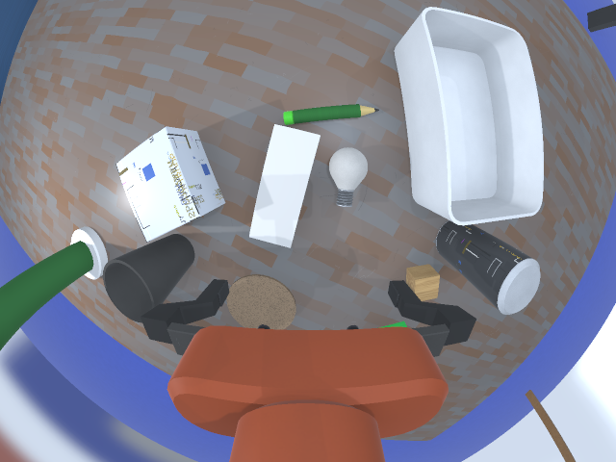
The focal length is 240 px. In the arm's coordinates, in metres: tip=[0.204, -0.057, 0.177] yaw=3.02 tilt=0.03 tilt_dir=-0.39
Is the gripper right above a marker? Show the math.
Marker: pixel (326, 114)
Going straight down, the gripper lands at: (312, 227)
Offset right in the image: about 0.013 m
Offset up in the image: about 0.122 m
Image right, in the arm's axes = (cos(yaw), sin(yaw)) = (cos(3.02), sin(3.02)) = (-0.993, 0.121)
Image up, in the arm's axes = (-sin(yaw), cos(yaw)) = (-0.121, -0.993)
Move = offset right * image right + offset up * image up = 0.013 * (-0.993, 0.121) + 0.122 * (-0.121, -0.993) = (-0.028, -0.120) m
Goal = tip + move = (0.204, -0.057) + (-0.028, -0.120) = (0.176, -0.177) m
Distance to move = sqrt((-0.028)^2 + (-0.120)^2) = 0.123 m
Lined up (within 0.02 m)? 0.123 >= 0.02, so no
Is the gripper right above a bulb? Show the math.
Bulb: pixel (347, 173)
Going straight down, the gripper lands at: (312, 227)
Offset right in the image: about 0.032 m
Offset up in the image: about 0.062 m
Image right, in the arm's axes = (cos(yaw), sin(yaw)) = (cos(3.02), sin(3.02)) = (-0.993, 0.121)
Image up, in the arm's axes = (-sin(yaw), cos(yaw)) = (-0.121, -0.993)
Move = offset right * image right + offset up * image up = 0.032 * (-0.993, 0.121) + 0.062 * (-0.121, -0.993) = (-0.039, -0.058) m
Goal = tip + move = (0.204, -0.057) + (-0.039, -0.058) = (0.165, -0.115) m
Distance to move = sqrt((-0.039)^2 + (-0.058)^2) = 0.070 m
Lined up (within 0.02 m)? 0.070 >= 0.02, so no
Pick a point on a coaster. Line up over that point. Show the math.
Coaster: pixel (261, 302)
Going straight down, the gripper lands at: (312, 227)
Offset right in the image: about -0.064 m
Offset up in the image: about -0.101 m
Image right, in the arm's axes = (cos(yaw), sin(yaw)) = (cos(3.02), sin(3.02)) = (-0.993, 0.121)
Image up, in the arm's axes = (-sin(yaw), cos(yaw)) = (-0.121, -0.993)
Move = offset right * image right + offset up * image up = -0.064 * (-0.993, 0.121) + (-0.101) * (-0.121, -0.993) = (0.076, 0.093) m
Goal = tip + move = (0.204, -0.057) + (0.076, 0.093) = (0.280, 0.036) m
Distance to move = sqrt(0.076^2 + 0.093^2) = 0.120 m
Lined up before the move (within 0.02 m)? 0.120 >= 0.02, so no
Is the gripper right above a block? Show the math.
Block: pixel (283, 185)
Going straight down, the gripper lands at: (312, 227)
Offset right in the image: about -0.028 m
Offset up in the image: about 0.050 m
Image right, in the arm's axes = (cos(yaw), sin(yaw)) = (cos(3.02), sin(3.02)) = (-0.993, 0.121)
Image up, in the arm's axes = (-sin(yaw), cos(yaw)) = (-0.121, -0.993)
Move = offset right * image right + offset up * image up = -0.028 * (-0.993, 0.121) + 0.050 * (-0.121, -0.993) = (0.022, -0.053) m
Goal = tip + move = (0.204, -0.057) + (0.022, -0.053) = (0.226, -0.110) m
Distance to move = sqrt(0.022^2 + (-0.053)^2) = 0.057 m
Lined up (within 0.02 m)? 0.057 >= 0.02, so no
